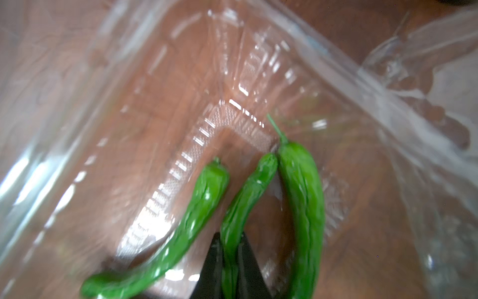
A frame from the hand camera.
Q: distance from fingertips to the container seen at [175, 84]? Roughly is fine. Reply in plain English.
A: Measured from the fingertips, the container seen at [175, 84] is 9 cm away.
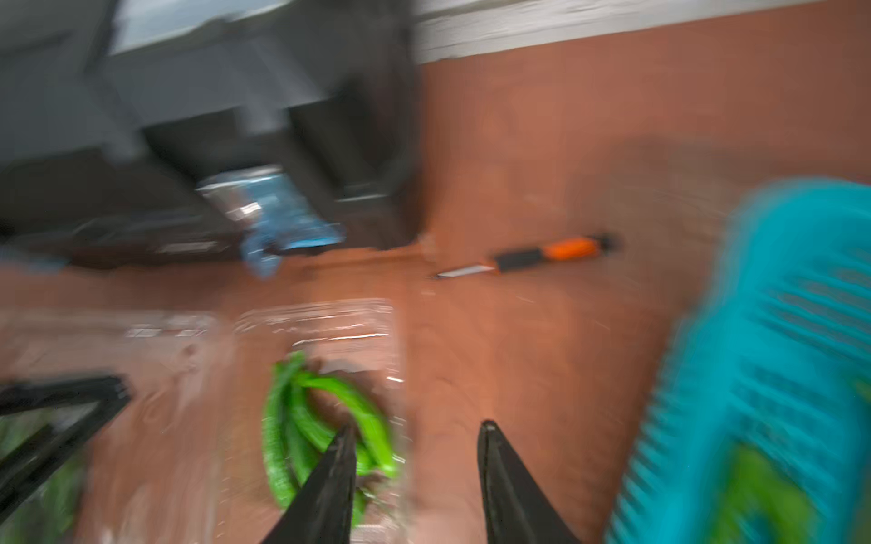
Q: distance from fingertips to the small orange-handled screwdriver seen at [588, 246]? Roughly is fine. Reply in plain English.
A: Measured from the fingertips, the small orange-handled screwdriver seen at [588, 246] is 19 cm away.
